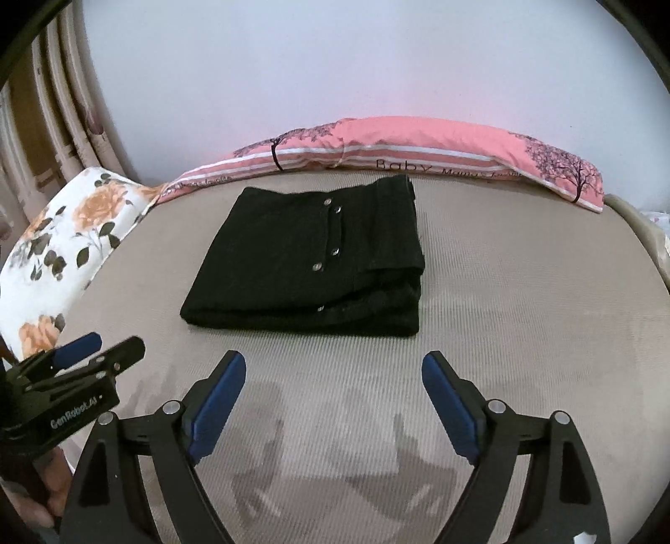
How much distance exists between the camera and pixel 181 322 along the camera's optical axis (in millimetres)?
274

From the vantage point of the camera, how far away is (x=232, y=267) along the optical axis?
0.277 m

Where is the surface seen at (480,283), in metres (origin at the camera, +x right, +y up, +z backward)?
(0.156, -0.001, -0.241)

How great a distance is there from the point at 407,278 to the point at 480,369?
0.104 meters

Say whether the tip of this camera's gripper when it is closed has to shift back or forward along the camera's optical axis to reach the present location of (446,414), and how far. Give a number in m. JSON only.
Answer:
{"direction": "back", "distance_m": 0.045}

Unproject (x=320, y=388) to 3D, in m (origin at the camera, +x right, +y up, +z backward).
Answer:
(-0.011, -0.089, -0.204)

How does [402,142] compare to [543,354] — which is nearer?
[543,354]

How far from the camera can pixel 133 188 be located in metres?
0.515

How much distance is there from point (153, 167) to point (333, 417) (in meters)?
1.056

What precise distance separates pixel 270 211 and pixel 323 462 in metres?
0.299

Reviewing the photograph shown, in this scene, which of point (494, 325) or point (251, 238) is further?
point (251, 238)

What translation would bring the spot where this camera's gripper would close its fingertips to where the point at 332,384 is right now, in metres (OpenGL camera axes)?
(-0.002, -0.049, -0.075)

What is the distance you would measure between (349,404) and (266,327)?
0.108 m

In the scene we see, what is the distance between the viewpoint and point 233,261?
0.928ft

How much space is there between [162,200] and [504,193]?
0.770 metres

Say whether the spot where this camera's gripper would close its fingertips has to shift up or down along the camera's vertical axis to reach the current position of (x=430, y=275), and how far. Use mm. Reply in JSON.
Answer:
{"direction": "up", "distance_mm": 45}

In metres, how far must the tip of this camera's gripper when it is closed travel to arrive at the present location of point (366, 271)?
0.096

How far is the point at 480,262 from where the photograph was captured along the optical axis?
259 millimetres

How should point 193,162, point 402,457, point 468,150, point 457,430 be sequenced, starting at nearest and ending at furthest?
1. point 457,430
2. point 402,457
3. point 468,150
4. point 193,162

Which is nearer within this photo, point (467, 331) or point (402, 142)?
point (467, 331)

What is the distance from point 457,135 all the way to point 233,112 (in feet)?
1.847

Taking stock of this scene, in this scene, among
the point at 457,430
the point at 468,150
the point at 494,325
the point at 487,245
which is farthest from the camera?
the point at 468,150

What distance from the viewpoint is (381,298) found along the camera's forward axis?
0.687 ft

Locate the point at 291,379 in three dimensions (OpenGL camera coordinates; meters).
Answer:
(-0.037, -0.084, -0.213)

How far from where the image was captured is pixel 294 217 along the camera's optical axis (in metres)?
0.312

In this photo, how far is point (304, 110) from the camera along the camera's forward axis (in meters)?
0.516

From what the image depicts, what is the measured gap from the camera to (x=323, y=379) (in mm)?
209
